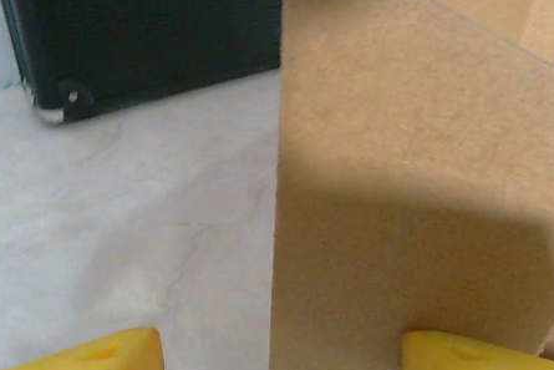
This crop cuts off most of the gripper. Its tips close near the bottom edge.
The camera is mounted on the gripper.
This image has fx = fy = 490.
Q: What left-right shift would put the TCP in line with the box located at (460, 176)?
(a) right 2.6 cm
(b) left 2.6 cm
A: a
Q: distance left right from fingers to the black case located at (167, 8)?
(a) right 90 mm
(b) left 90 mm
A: b
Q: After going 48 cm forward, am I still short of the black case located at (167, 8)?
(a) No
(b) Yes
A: a
